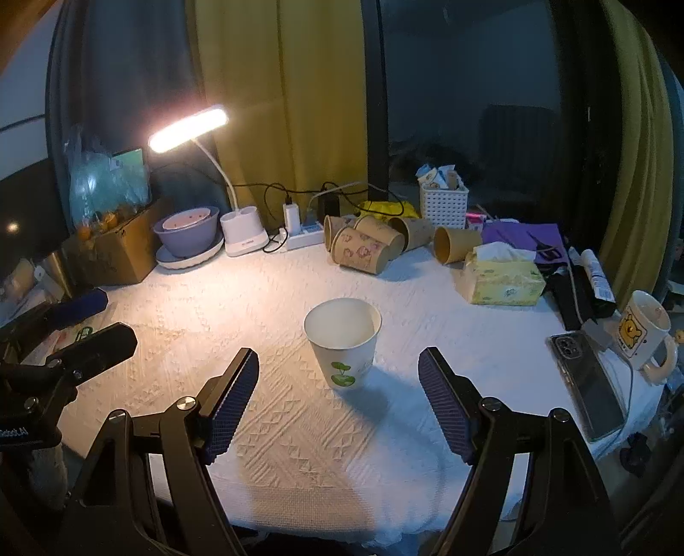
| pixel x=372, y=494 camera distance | 0.166 metres |
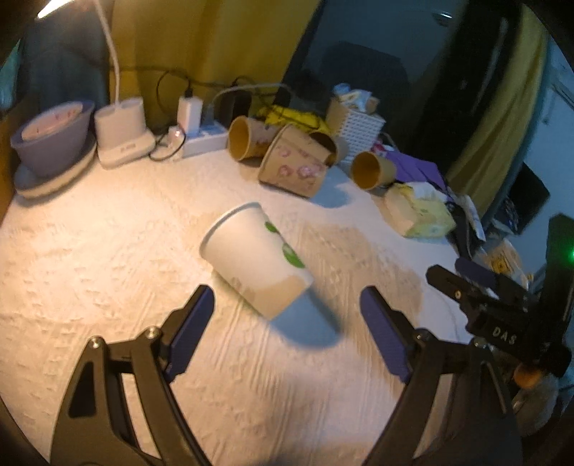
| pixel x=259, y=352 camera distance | 0.162 metres |
